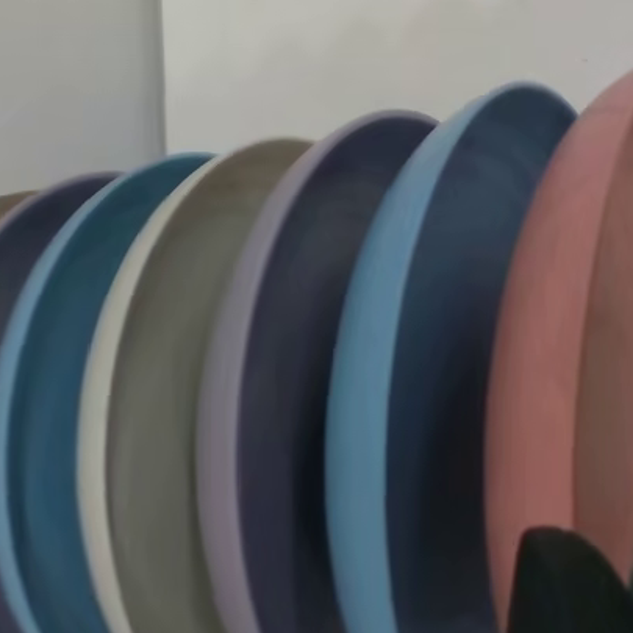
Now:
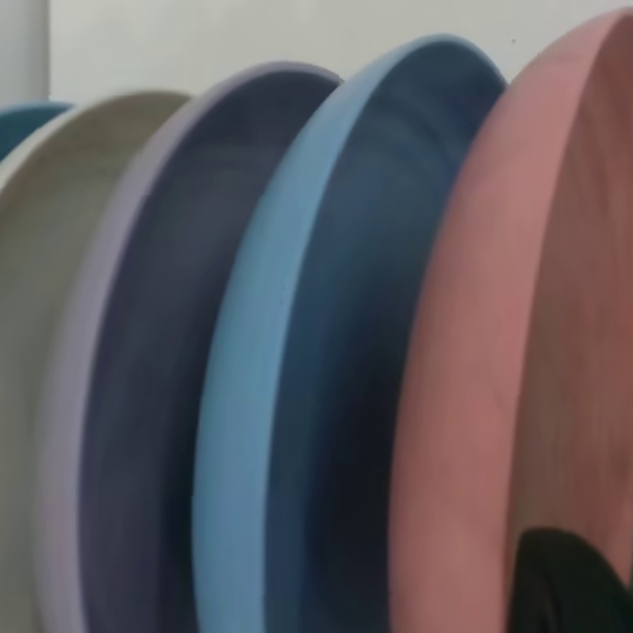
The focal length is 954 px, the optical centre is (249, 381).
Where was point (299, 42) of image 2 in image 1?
[389, 75]
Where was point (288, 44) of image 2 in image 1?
[379, 77]
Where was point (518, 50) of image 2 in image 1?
[591, 70]
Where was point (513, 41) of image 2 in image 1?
[586, 62]
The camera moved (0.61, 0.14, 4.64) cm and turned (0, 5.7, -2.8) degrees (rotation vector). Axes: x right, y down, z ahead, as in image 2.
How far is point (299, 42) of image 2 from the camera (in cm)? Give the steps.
In image 1: (389, 75)
Lens distortion: small
Corrected for the turn = (389, 75) rotated by (0, -5.7, 2.8) degrees = (308, 83)
Parallax in y = 83 - 42 = 41 px
Pixels from centre = 83 - 381 = -298 px
Depth = (focal length * move down - pixels from centre * move ahead) / parallax = (954 * 0.14 - (-298) * 4.64) / 41 = (133.56 - (-1382.72)) / 41 = 1516.28 / 41 = 37.0 cm
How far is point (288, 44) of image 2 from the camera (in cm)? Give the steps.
In image 1: (379, 77)
Lens distortion: small
Corrected for the turn = (379, 77) rotated by (0, -5.7, 2.8) degrees = (298, 84)
Parallax in y = 84 - 44 = 40 px
Pixels from centre = 84 - 381 = -297 px
Depth = (focal length * move down - pixels from centre * move ahead) / parallax = (954 * 0.14 - (-297) * 4.64) / 40 = (133.56 - (-1378.08)) / 40 = 1511.64 / 40 = 37.8 cm
